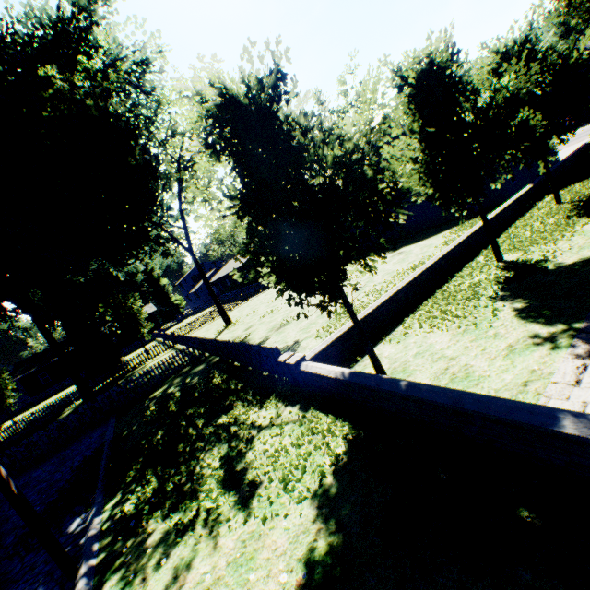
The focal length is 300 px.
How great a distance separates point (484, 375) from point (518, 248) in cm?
748

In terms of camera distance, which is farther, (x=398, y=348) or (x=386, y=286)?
(x=386, y=286)

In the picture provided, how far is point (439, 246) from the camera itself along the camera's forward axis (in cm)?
1700

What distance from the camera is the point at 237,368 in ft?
43.9

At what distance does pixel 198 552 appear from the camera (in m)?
4.96

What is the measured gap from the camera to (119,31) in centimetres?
2392

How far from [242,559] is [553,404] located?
5232mm

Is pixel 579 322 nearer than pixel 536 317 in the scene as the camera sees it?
Yes

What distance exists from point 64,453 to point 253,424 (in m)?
11.8

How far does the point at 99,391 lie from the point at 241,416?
24.1m

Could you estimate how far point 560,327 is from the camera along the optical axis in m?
5.92

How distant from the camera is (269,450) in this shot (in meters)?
6.66

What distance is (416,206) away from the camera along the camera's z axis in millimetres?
25078

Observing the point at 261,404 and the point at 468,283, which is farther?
the point at 468,283

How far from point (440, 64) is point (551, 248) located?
669cm

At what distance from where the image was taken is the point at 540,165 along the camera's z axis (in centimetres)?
1425

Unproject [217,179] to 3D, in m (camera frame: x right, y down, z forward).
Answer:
(-1.70, -2.52, 6.43)

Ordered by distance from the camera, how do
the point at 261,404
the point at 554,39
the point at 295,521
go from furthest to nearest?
the point at 554,39 > the point at 261,404 > the point at 295,521

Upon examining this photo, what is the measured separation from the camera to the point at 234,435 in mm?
7941

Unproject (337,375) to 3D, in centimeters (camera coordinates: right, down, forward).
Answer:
(97, 182, 666)

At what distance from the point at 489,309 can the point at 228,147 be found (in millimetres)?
7589

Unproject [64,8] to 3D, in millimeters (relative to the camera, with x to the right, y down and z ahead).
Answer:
(-19130, -23712, 24438)

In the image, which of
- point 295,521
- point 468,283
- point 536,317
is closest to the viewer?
point 295,521
